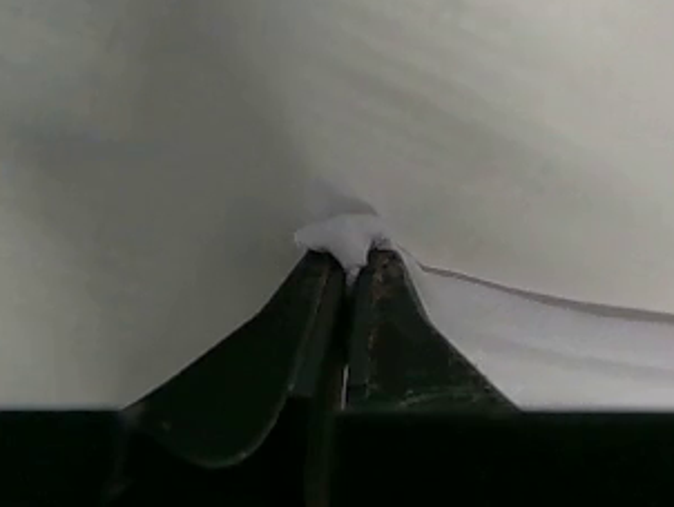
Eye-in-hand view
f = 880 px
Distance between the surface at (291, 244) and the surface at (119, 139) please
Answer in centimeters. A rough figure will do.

I get 3cm.

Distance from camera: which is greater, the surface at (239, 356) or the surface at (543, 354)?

I think the surface at (543, 354).

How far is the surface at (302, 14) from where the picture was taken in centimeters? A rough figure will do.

Maybe 13cm.

